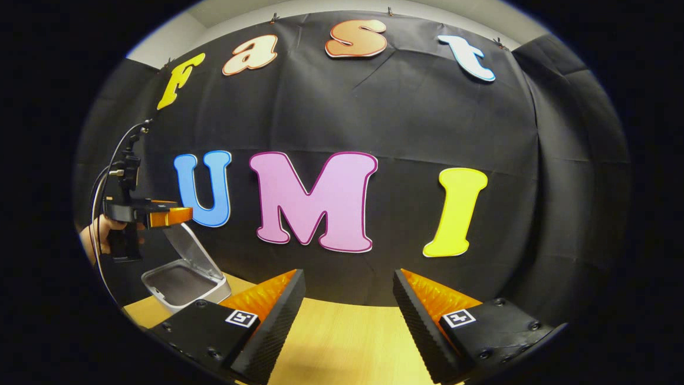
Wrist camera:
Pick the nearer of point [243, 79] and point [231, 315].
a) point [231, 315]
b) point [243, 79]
a
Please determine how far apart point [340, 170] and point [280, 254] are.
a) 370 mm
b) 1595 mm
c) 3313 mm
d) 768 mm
a
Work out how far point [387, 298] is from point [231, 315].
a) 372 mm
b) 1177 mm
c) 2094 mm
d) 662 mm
d
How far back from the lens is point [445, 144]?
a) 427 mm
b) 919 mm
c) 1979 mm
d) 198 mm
a
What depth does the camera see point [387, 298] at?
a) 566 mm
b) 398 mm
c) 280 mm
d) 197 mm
a
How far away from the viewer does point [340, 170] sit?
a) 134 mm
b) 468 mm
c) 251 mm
b
